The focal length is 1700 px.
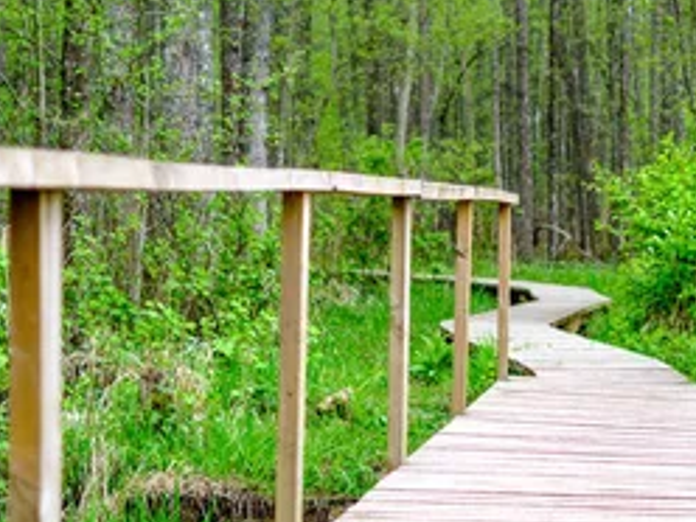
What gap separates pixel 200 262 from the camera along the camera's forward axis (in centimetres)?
949

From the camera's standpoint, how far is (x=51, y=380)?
276 cm

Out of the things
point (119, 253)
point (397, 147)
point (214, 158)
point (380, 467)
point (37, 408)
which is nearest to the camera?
point (37, 408)

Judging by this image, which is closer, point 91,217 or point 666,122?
point 91,217

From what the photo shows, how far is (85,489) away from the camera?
6.39 meters

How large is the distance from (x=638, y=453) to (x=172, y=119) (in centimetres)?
525

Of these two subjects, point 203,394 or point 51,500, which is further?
point 203,394

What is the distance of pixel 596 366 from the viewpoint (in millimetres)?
10346

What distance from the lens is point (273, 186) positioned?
4.33 meters

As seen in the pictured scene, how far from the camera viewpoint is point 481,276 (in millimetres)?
20718

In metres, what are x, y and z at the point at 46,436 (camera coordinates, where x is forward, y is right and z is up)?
(2.74, -0.48, -0.28)

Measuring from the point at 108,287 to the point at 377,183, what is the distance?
307cm

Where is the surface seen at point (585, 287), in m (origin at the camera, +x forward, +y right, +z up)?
(19.68, 2.75, -0.31)

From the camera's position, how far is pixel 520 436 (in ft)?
24.0

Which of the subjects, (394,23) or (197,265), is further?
(394,23)

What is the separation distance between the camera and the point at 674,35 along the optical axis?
25.1 metres

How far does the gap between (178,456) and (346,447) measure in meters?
1.10

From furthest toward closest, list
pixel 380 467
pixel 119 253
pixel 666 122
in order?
pixel 666 122
pixel 119 253
pixel 380 467

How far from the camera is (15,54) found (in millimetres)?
12721

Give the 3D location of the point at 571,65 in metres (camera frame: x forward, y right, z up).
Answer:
(28.78, 3.77, 3.29)

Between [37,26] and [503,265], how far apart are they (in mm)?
3442

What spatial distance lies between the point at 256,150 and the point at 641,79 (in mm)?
25758

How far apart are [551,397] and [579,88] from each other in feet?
70.6
